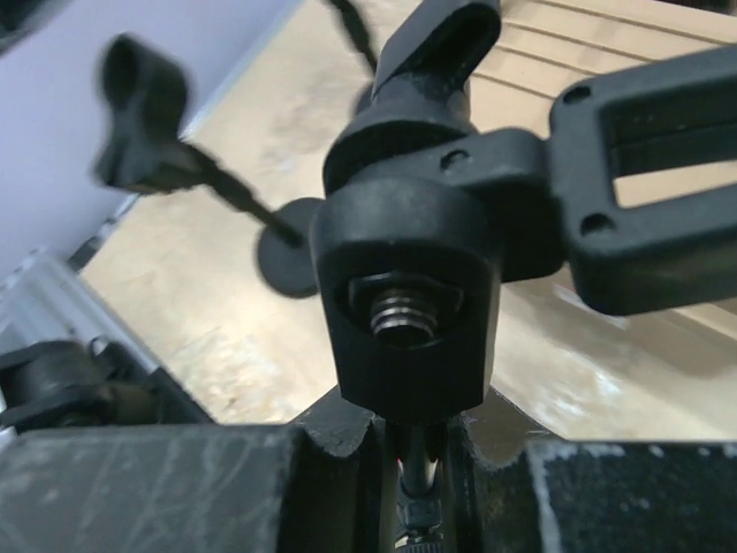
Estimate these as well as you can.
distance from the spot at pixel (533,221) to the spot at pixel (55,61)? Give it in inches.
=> 26.5
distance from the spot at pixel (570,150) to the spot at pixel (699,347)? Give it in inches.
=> 10.9
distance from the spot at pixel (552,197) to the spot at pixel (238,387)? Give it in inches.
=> 19.1
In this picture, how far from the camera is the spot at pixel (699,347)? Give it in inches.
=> 11.1
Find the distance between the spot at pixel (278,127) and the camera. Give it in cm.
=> 61.4
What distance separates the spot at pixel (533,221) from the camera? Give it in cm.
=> 7.2
